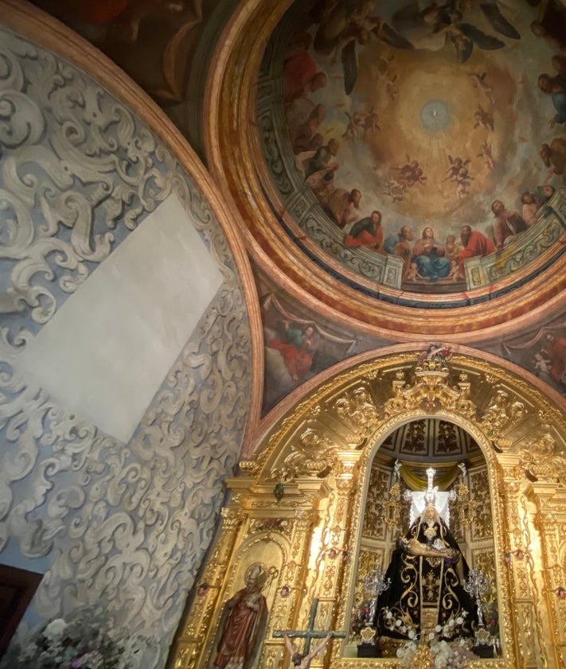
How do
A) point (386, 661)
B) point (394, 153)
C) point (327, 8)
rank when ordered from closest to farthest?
1. point (386, 661)
2. point (327, 8)
3. point (394, 153)

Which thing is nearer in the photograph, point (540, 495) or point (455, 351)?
point (540, 495)

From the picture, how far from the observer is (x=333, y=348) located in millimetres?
10508

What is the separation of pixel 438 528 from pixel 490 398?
2889mm

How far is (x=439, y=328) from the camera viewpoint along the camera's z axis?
34.5 feet

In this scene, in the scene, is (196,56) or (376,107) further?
(376,107)

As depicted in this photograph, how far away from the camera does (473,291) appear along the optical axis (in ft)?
34.5

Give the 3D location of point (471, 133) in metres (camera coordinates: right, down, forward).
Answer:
(4.26, -4.54, 10.33)

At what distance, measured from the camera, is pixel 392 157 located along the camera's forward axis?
1078cm

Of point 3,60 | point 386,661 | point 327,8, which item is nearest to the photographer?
point 3,60

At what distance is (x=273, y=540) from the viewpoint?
782 centimetres

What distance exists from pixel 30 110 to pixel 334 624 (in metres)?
7.95

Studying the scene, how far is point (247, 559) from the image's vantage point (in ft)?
25.3

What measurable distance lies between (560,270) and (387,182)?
14.0ft

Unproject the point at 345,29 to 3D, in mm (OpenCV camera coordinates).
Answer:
(1260, -6201, 9289)

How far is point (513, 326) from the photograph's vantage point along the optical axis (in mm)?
9719

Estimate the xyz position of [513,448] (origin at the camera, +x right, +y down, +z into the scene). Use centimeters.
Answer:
(433, 213, 859)

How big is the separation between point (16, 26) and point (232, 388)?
638 centimetres

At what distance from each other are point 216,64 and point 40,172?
139 inches

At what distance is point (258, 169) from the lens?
30.3 feet

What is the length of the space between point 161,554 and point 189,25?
7.98 metres

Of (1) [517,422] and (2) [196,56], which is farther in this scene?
(1) [517,422]

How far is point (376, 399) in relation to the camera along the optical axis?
10.0 meters
